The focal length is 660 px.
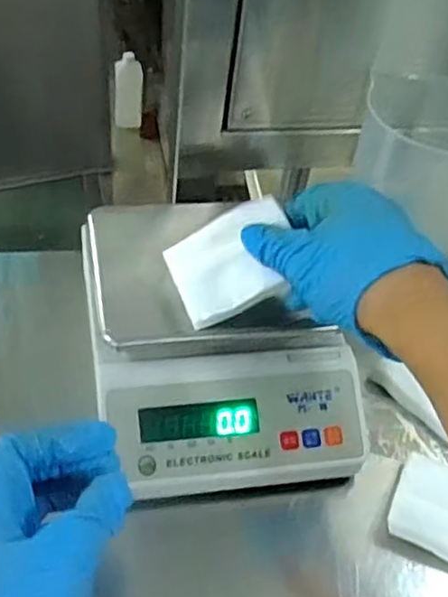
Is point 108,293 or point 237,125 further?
point 237,125

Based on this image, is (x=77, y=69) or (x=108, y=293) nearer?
(x=108, y=293)

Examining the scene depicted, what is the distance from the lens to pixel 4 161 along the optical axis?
5.537ft

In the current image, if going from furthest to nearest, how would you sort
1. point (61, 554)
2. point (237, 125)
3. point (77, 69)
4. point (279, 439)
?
point (77, 69) → point (237, 125) → point (279, 439) → point (61, 554)

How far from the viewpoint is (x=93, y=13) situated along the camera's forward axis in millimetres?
1689

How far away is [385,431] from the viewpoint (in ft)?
1.686

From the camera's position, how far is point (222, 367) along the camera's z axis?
1.526 feet

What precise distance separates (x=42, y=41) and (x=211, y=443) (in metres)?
1.440

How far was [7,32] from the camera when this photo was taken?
1.567 meters

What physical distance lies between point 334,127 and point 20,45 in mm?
1262

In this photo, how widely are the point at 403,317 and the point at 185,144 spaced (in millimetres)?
289

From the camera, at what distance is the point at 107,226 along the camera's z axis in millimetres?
555

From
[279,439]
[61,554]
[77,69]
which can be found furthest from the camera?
[77,69]

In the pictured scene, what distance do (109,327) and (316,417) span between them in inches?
6.28

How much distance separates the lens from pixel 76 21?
167.3 centimetres

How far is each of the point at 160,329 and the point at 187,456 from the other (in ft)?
0.296

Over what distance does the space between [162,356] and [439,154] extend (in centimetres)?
24.8

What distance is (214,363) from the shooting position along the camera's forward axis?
46.6 cm

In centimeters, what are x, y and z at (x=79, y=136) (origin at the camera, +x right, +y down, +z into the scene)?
(-38.2, -41.7, 178.5)

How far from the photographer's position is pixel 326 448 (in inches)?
18.09

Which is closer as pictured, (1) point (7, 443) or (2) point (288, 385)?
(1) point (7, 443)

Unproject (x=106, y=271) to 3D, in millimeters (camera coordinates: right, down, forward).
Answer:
(-88, -19, 497)

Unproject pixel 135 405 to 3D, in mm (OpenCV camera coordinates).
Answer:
(-60, 74, 442)
